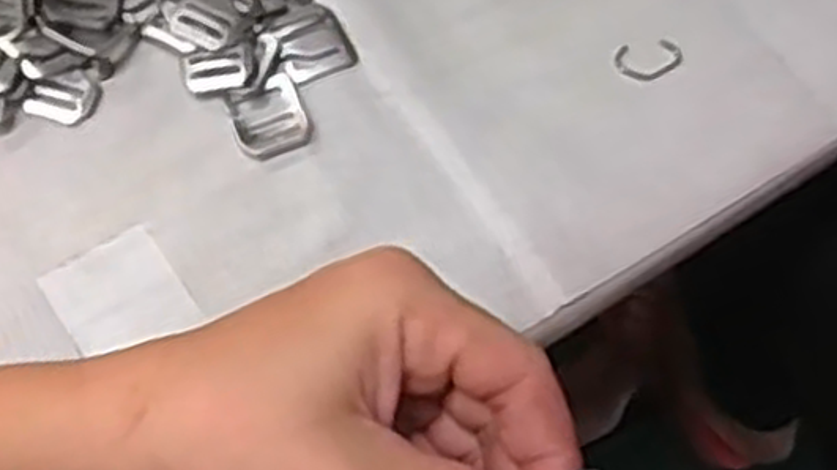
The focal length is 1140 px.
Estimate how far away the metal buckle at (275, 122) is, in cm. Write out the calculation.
Edges: (270, 75), (302, 147)
Real span ≈ 3.3 cm
Apparent span = sqrt((302 - 270)^2 + (147 - 75)^2) = 79 px
Distance = focal length * real span / apparent span = 1140 * 3.3 / 79 = 47.6 cm
